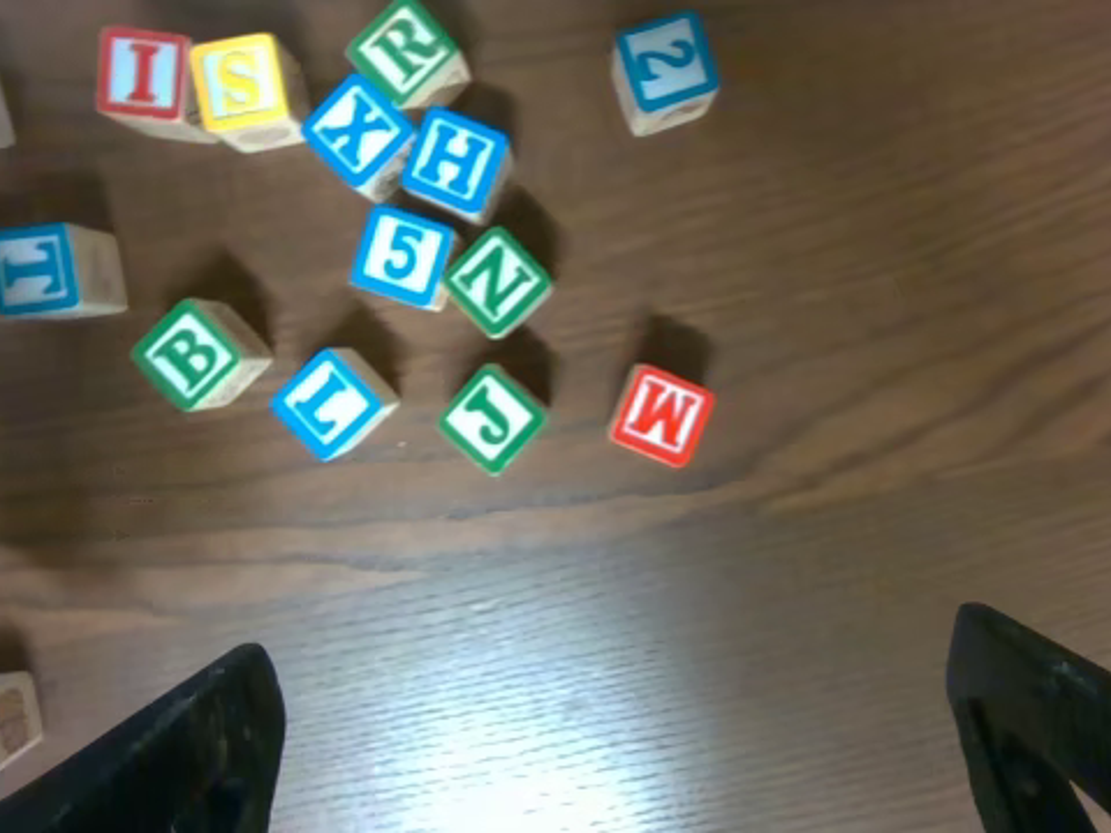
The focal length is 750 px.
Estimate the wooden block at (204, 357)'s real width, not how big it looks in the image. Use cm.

Maybe 3.8 cm.

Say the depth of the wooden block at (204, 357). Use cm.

Looks like 26.9 cm.

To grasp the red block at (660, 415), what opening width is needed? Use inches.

Something like 1.2 in.

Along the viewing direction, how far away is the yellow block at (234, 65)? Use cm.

About 26.1 cm from the camera.

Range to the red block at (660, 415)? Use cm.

Looks like 27.4 cm.

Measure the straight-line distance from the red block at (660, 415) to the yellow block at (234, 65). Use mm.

Just about 194 mm.

